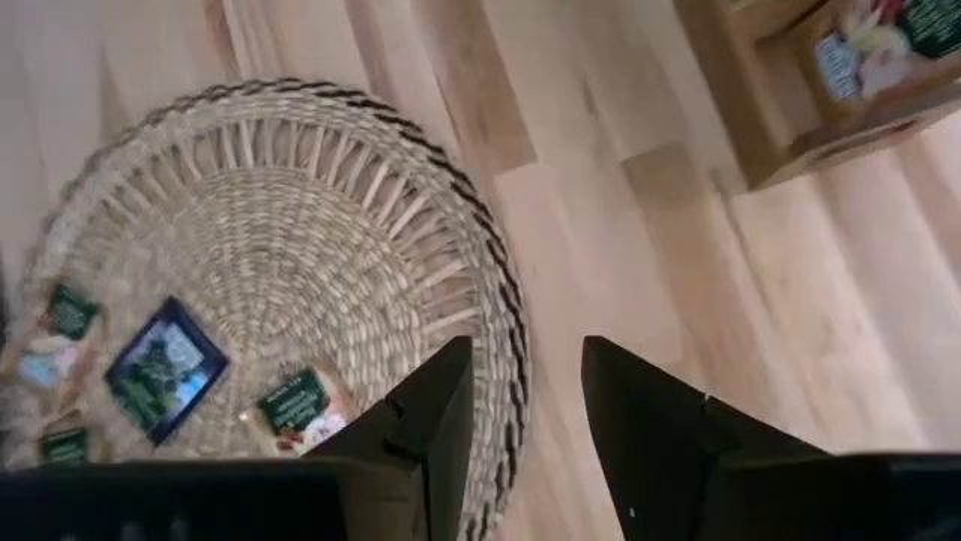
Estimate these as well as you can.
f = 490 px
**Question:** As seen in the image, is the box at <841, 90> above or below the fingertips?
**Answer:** The box at <841, 90> appears above the fingertips in the image.

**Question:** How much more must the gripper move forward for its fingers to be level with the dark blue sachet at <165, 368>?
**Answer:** Approximately 17.7 cm.

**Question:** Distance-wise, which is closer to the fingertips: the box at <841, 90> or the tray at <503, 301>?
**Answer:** Should be the tray.

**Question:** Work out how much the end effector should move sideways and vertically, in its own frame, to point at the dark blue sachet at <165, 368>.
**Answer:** Move the gripper 22.1 cm to the left and 11.3 cm down.

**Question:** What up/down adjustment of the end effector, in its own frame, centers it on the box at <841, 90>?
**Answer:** The gripper's vertical error to the box at <841, 90>, expressed in its own frame, is 5.6 cm up.

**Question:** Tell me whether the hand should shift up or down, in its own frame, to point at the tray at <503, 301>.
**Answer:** In the gripper's frame, the vertical direction toward the tray at <503, 301> is down.

